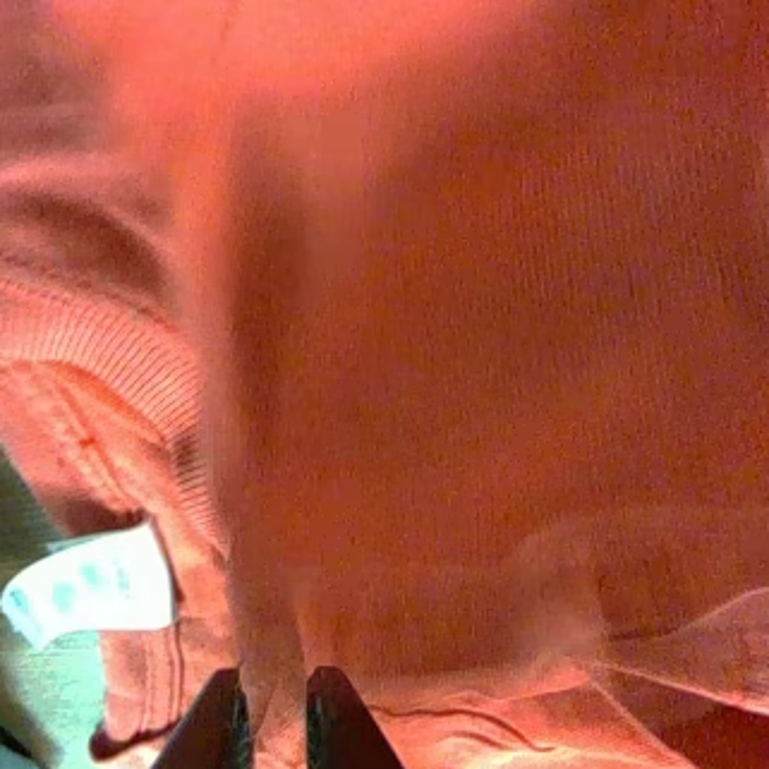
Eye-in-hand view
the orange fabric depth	12.0 cm.
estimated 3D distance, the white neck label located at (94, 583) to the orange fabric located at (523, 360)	10.7 cm.
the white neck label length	3.9 cm.
